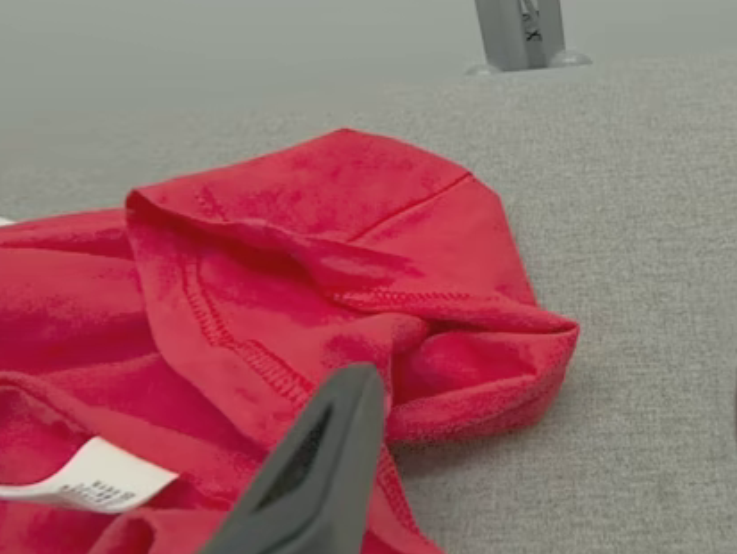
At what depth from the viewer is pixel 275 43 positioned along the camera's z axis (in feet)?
2.520

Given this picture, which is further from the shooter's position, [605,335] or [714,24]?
[714,24]

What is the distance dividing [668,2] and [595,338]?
520 millimetres

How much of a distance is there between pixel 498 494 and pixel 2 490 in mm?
108

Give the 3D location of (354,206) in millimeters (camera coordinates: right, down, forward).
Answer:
(-4, -22, 282)

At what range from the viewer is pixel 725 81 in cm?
37.8

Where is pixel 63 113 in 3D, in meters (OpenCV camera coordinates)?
(-0.265, -0.144, 0.857)

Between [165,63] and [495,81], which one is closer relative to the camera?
[495,81]

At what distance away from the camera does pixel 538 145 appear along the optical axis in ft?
1.173

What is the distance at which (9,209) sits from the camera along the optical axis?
1.347 ft

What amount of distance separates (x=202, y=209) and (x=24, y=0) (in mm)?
613

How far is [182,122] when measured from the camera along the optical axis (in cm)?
46.0

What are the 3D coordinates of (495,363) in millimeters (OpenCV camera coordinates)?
(32, 22, 226)

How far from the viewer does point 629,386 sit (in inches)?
9.25

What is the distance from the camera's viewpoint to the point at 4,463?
0.743 feet

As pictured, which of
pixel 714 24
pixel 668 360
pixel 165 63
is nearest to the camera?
pixel 668 360

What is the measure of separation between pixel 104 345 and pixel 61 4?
609 mm

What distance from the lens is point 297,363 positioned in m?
0.208

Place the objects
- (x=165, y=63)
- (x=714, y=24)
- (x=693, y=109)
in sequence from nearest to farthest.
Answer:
(x=693, y=109), (x=714, y=24), (x=165, y=63)

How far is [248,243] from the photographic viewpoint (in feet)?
0.841

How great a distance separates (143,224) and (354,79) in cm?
52.2

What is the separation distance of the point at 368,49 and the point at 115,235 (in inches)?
19.77

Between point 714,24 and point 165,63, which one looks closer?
point 714,24
